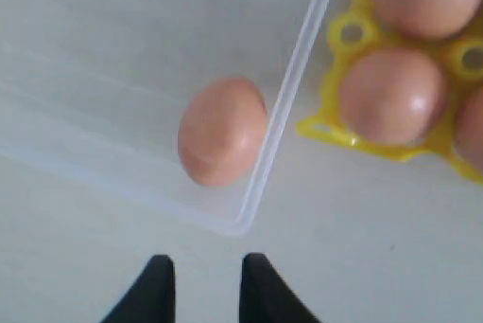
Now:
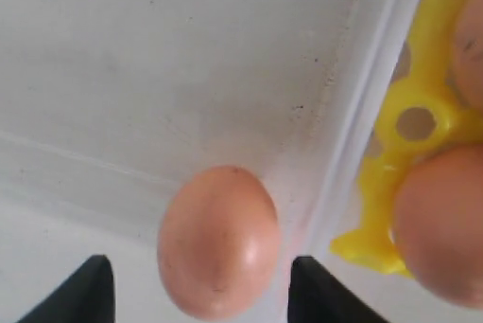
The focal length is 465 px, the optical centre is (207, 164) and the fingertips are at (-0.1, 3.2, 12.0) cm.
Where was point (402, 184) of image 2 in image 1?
[346, 74]
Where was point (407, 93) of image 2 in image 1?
[349, 17]
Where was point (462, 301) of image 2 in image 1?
[372, 134]
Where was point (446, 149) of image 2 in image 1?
[371, 51]
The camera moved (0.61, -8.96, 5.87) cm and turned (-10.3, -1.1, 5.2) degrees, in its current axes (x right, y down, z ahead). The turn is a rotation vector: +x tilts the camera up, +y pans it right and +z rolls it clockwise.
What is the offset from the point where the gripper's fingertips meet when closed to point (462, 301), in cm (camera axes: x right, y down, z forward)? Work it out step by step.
Match in image 1: (372, 134)
Lens distortion: small
Corrected for the turn = (372, 134) rotated by (10.3, 1.1, -5.2) degrees = (380, 32)
Parallax in y = 32 - 301 = -269 px
Pixels from centre = 32 - 164 = -132 px
Depth = (focal length × move down - pixels from centre × move ahead) / parallax = (465 × (-8.96) - (-132) × 5.87) / (-269) = (-4166.4 - (-774.84)) / (-269) = -3391.56 / (-269) = 12.6 cm
Right of the camera = (x - centre x) × depth / focal length = (462 - 207) × 12.6 / 465 = 6.9 cm
Down from the camera = (y - centre y) × depth / focal length = (301 - 164) × 12.6 / 465 = 3.7 cm
Offset = (right, down, depth) - fingertips = (6.9, 3.7, 12.6) - (-0.1, 3.2, 12.0) = (7.0, 0.5, 0.6) cm
Between the fingers? no
